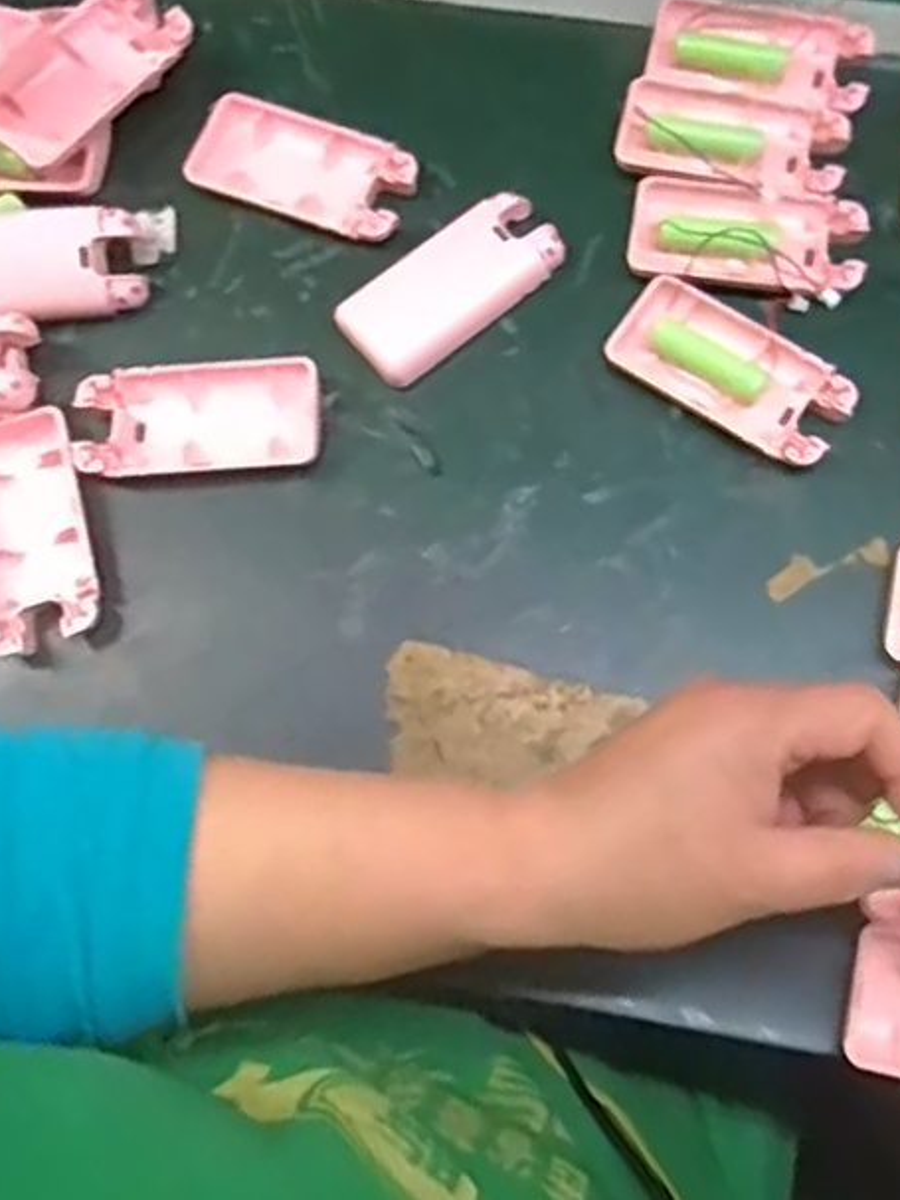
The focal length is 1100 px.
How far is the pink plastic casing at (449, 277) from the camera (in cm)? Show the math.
Edge pixels: (369, 364), (552, 224)
Actual size ≈ 9.5 cm
Apparent size = √((552 - 369)² + (364 - 224)²) = 230 px
Depth = focal length × actual size / apparent size = 1100 × 9.5 / 230 = 45.4 cm
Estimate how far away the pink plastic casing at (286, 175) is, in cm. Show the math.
Edge pixels: (203, 124), (414, 193)
Actual size ≈ 9.7 cm
Apparent size = √((414 - 203)² + (193 - 124)²) = 222 px
Depth = focal length × actual size / apparent size = 1100 × 9.7 / 222 = 48.1 cm
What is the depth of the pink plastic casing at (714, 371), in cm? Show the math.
Edge pixels: (618, 324), (829, 446)
Actual size ≈ 9.8 cm
Apparent size = √((829 - 618)² + (446 - 324)²) = 244 px
Depth = focal length × actual size / apparent size = 1100 × 9.8 / 244 = 44.2 cm
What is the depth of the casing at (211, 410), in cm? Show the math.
Edge pixels: (73, 444), (320, 427)
Actual size ≈ 9.9 cm
Apparent size = √((320 - 73)² + (444 - 427)²) = 248 px
Depth = focal length × actual size / apparent size = 1100 × 9.9 / 248 = 43.9 cm
